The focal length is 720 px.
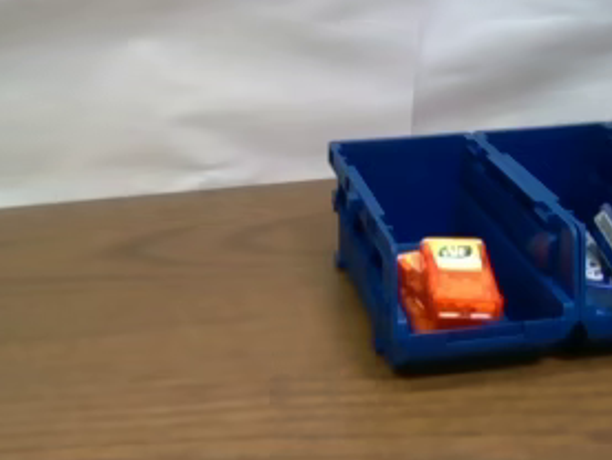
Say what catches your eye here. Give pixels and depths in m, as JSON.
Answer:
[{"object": "tray", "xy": [469, 330], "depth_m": 0.378}, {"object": "white backdrop", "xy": [7, 56], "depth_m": 0.548}]

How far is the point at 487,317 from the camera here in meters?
0.390

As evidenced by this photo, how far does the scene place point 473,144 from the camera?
47.5 cm

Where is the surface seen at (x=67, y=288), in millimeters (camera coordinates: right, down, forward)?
(-165, 40, 483)

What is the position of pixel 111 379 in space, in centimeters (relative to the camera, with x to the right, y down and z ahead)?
(-11.0, 8.4, 39.5)

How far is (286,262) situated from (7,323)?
193 mm

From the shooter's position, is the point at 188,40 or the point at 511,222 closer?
the point at 511,222

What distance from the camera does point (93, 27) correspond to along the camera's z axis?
54.8 centimetres

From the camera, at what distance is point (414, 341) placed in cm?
37.4

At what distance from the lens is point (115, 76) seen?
0.567m

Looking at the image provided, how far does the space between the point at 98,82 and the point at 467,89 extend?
30.3cm

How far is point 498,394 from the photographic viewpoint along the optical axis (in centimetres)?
38.2

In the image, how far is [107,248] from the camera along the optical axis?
1.746ft

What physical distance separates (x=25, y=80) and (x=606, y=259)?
0.439 m

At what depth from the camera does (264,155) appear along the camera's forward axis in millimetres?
615

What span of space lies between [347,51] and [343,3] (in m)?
0.038

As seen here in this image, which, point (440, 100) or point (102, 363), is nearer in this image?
point (102, 363)

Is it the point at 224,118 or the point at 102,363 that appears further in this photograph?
the point at 224,118
